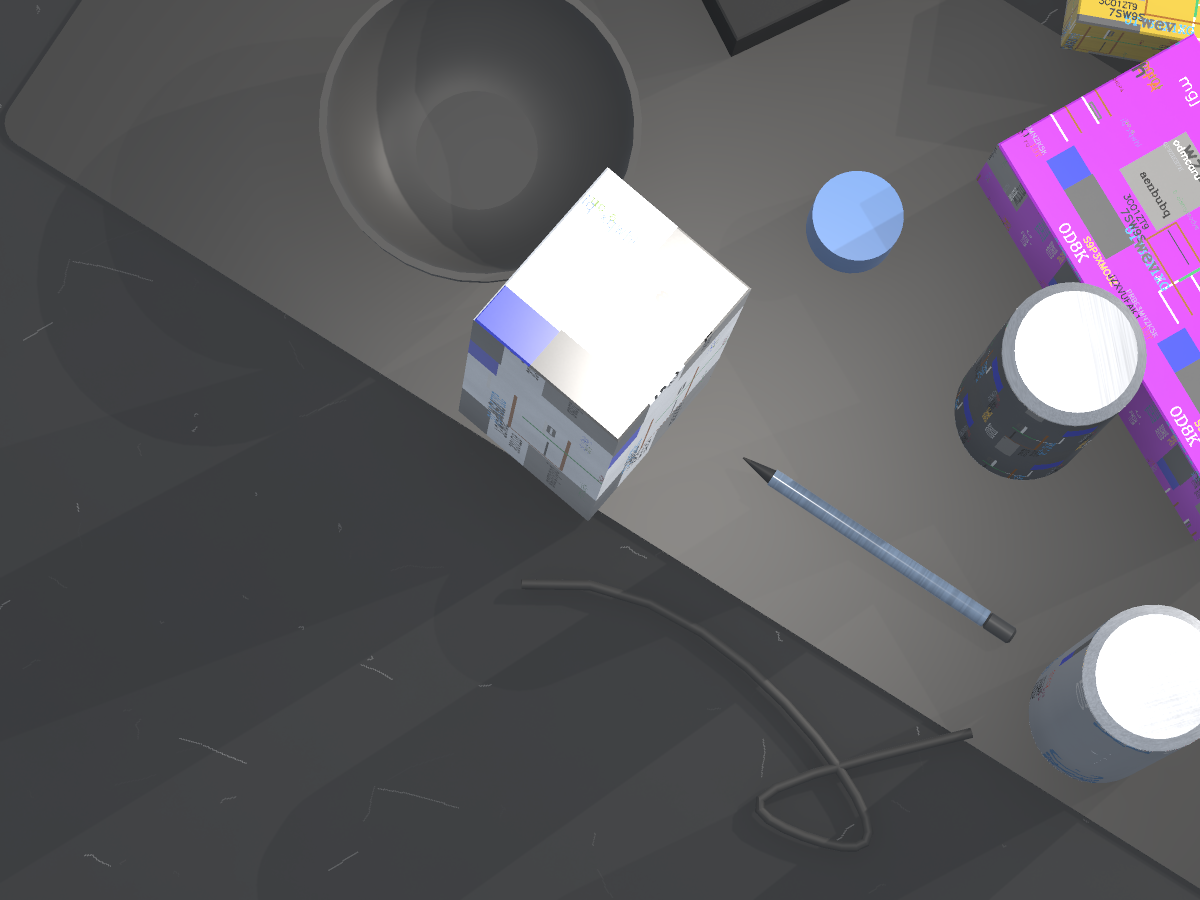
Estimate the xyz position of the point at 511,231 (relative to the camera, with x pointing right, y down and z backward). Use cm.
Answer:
(-3.5, -8.5, -174.2)

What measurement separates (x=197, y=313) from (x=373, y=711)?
170 mm

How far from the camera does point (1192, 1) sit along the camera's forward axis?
173.9 centimetres

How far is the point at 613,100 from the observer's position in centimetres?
173.0

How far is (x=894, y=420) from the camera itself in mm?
1746

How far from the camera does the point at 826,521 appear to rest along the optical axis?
1733 mm

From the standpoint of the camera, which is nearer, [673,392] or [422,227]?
[673,392]

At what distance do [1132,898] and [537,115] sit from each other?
0.383m

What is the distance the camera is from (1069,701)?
5.359 feet

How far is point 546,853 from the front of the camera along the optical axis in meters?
1.712

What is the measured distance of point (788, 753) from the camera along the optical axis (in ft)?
5.656

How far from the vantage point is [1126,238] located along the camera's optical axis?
170.2 centimetres

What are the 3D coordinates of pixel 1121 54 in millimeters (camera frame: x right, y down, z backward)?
(207, -157, -1769)

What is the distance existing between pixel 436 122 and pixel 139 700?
254 mm

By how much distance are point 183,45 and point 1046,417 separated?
382mm

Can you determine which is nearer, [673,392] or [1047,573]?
[673,392]
